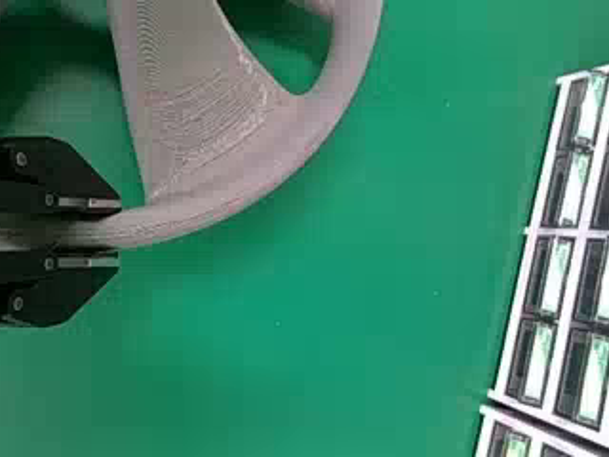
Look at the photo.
Checking: how far is pixel (524, 25) from my camera right now?
(A) 40.9 cm
(B) 85.0 cm
A

What's the distance from my viewpoint to pixel (58, 425)?
(A) 21.1 cm
(B) 41.2 cm
(C) 80.2 cm
A

What's the difference between how far pixel (516, 238) is and how far pixel (6, 383) is from the camera?
(A) 35.8 cm
(B) 21.1 cm
B

How far into the scene is pixel (221, 271), counting from the camera?
(A) 51.8 cm
(B) 12.8 cm
(C) 25.8 cm
C

how far between pixel (6, 383) and pixel (58, 425)
(A) 6.4 cm
(B) 3.5 cm
(C) 1.9 cm
(D) 11.8 cm
B

Which is closest to the camera between pixel (398, 294) and pixel (181, 315)?
(A) pixel (398, 294)
(B) pixel (181, 315)
B

